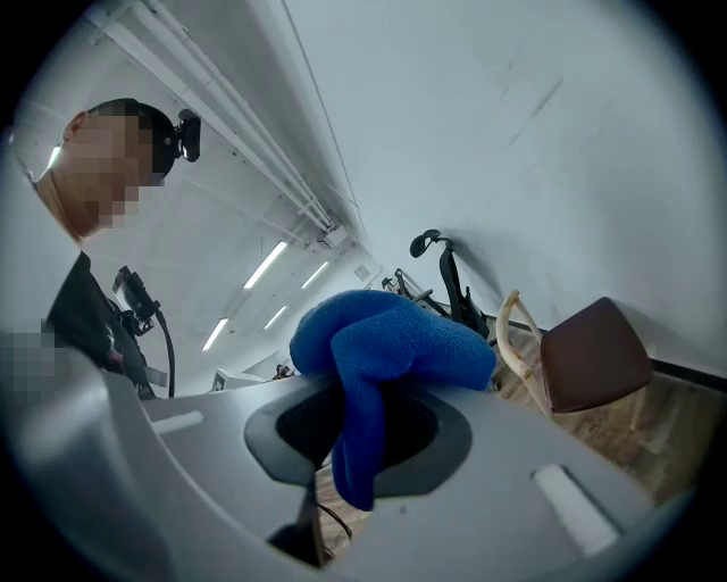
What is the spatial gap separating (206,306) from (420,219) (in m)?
4.46

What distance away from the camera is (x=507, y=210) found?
1.843ft

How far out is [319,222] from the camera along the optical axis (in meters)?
3.38

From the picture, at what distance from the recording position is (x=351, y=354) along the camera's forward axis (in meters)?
0.08

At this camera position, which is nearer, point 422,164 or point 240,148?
point 422,164

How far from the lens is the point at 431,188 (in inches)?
34.65

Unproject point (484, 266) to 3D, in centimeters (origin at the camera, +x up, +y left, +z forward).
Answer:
(13.5, -81.3, 101.4)

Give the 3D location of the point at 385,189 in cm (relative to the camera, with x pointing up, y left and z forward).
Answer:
(82.6, -18.9, 134.0)

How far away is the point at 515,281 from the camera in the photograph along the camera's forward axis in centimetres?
82.2

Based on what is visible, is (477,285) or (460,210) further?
(477,285)

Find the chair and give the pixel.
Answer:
(591, 354)

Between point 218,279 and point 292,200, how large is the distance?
2372 millimetres

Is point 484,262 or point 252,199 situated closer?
point 484,262

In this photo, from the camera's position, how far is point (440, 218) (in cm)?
105.6

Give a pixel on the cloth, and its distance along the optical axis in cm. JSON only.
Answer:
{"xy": [392, 335], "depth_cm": 7.9}

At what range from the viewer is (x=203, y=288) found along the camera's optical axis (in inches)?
108.76

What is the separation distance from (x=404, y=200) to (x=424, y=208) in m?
0.21

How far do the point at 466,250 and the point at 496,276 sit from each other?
0.891 feet

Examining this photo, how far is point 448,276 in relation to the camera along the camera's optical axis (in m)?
0.86
